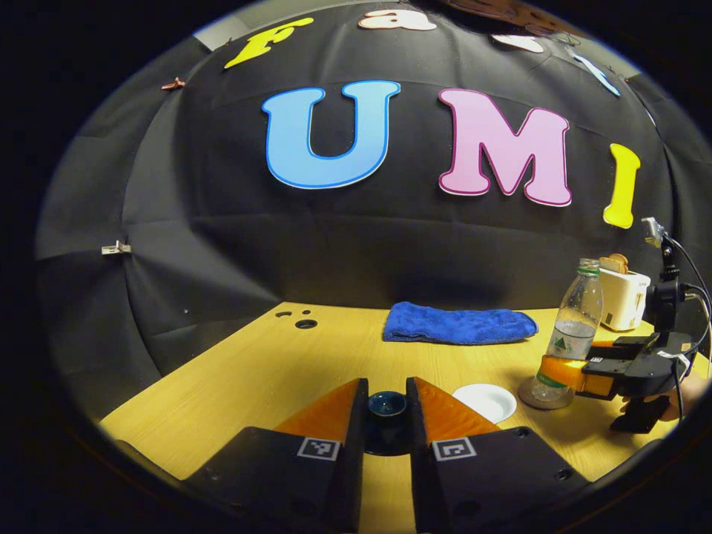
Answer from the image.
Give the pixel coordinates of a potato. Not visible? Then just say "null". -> null
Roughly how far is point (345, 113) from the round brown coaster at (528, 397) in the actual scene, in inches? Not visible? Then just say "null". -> 27.5 inches
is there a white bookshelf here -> No.
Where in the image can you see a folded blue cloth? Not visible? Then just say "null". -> (459, 326)
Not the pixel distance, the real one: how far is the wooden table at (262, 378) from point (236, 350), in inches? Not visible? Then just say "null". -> Best guess: 4.8 inches.
